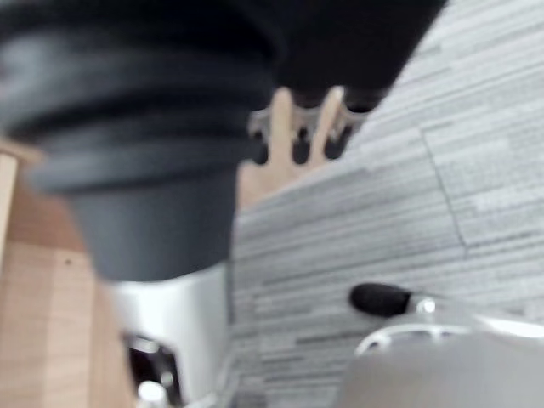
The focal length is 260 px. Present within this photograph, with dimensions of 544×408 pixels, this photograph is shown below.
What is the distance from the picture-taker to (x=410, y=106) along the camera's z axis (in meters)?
0.66

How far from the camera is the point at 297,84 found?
0.287ft

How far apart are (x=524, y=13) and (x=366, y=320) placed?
34.34 inches

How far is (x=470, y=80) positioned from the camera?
0.62 m

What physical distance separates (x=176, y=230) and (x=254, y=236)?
63.9 centimetres

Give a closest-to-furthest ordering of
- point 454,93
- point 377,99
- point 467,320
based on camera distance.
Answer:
point 377,99 < point 467,320 < point 454,93

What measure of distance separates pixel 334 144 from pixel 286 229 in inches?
20.70

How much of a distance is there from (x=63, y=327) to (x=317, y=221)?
0.68 m

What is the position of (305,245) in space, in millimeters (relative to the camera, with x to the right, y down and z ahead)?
(102, 81, 645)

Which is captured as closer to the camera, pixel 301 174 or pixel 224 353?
pixel 224 353

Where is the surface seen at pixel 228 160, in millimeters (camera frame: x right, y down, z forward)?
(-9, -13, 61)

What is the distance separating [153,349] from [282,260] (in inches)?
24.19

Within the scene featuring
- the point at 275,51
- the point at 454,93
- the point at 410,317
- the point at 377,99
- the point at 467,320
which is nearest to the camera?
the point at 275,51

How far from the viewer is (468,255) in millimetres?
518

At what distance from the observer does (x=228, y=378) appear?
0.220 feet

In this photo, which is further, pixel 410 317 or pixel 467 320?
pixel 467 320

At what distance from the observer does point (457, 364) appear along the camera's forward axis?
0.08 metres

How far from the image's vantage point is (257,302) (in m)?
0.65

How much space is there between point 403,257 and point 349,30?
588 millimetres

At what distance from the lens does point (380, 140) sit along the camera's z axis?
2.151 feet

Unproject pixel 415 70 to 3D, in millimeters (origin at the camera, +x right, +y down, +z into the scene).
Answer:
(400, -381, 680)

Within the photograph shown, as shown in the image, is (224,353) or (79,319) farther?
(79,319)

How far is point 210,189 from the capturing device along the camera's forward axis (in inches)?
2.72
